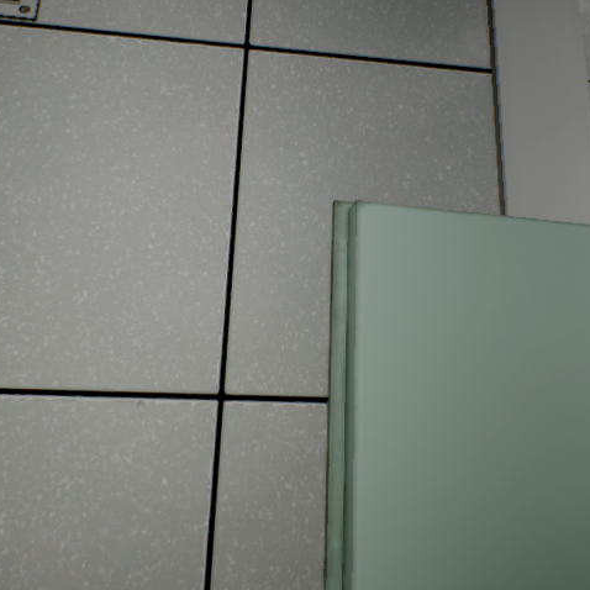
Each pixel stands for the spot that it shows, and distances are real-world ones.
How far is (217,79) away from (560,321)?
1098 mm

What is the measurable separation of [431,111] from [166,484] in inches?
49.1

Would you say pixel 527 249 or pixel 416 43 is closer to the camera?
pixel 527 249

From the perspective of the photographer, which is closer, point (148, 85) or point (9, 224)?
point (9, 224)

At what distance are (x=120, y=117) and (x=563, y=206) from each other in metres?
1.29

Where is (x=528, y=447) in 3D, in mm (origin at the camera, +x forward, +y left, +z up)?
(852, -491, -315)

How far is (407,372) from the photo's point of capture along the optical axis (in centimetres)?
82

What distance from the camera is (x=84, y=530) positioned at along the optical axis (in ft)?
3.15

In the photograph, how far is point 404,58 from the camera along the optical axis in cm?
117

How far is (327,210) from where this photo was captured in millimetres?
1091

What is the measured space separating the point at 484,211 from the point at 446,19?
25.5 inches

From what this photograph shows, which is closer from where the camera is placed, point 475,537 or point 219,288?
point 475,537

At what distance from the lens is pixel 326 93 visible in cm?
113

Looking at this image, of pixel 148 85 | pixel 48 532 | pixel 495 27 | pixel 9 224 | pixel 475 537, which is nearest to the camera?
pixel 475 537

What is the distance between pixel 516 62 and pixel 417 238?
31.1 inches

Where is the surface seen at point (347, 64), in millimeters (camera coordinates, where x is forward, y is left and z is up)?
(1146, -160, 704)

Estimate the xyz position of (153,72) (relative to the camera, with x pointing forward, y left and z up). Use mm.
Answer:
(1093, 407, 646)

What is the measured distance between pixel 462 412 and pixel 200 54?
1169 mm

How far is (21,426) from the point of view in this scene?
972mm

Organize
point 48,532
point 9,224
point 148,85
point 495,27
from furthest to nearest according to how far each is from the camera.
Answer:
point 495,27 → point 148,85 → point 9,224 → point 48,532

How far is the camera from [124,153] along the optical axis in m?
1.06

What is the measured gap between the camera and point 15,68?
1061 mm

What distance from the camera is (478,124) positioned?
1160 mm
